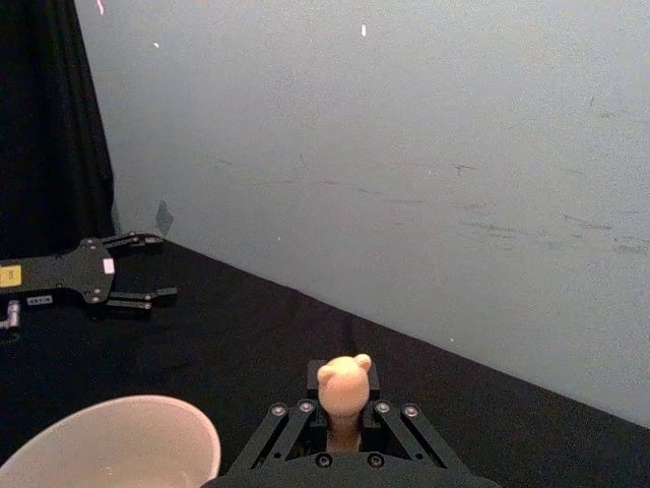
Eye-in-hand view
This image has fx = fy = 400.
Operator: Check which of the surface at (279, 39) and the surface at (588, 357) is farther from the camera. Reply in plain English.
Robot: The surface at (279, 39) is the more distant one.
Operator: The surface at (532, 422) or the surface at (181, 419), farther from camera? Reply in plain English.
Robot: The surface at (532, 422).
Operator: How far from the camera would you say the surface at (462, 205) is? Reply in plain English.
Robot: Approximately 17.1 inches.
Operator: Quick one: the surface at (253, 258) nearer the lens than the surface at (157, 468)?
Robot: Nope
